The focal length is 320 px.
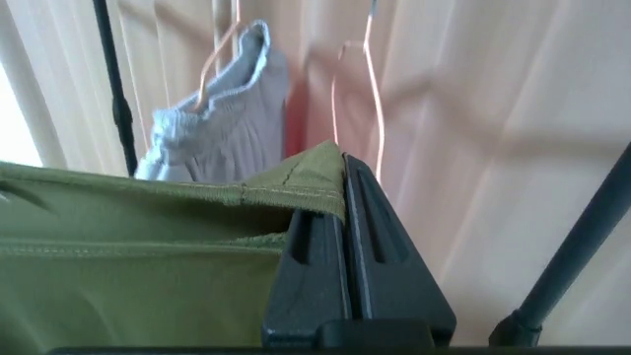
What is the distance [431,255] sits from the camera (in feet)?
1.889

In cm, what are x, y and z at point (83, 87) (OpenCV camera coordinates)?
(-60.1, -23.9, 82.9)

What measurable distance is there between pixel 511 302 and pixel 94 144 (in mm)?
1115

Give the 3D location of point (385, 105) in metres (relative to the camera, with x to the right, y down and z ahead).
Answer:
(0.106, -0.109, 0.476)

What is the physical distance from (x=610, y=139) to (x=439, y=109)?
19.1 cm

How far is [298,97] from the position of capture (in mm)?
558

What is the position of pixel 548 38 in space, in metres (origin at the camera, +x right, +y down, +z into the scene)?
(0.257, -0.153, 0.349)

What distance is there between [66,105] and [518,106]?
110.7 cm

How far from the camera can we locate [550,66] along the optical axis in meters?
0.358

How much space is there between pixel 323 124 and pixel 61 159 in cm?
106.8

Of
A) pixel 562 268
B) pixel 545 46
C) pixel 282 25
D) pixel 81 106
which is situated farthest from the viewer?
pixel 81 106

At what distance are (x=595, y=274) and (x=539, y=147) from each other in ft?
0.725

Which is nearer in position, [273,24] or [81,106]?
[273,24]

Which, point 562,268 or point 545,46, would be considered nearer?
point 562,268

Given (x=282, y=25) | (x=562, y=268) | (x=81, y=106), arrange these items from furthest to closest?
(x=81, y=106), (x=282, y=25), (x=562, y=268)

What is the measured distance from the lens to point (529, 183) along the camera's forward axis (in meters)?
0.428

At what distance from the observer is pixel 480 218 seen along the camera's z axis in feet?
1.611

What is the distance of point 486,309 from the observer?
0.571 metres

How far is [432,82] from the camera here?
437 mm

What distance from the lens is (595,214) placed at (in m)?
0.217

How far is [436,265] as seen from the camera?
58.2 centimetres

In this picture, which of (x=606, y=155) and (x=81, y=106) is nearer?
(x=606, y=155)

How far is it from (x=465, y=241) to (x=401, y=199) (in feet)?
0.397
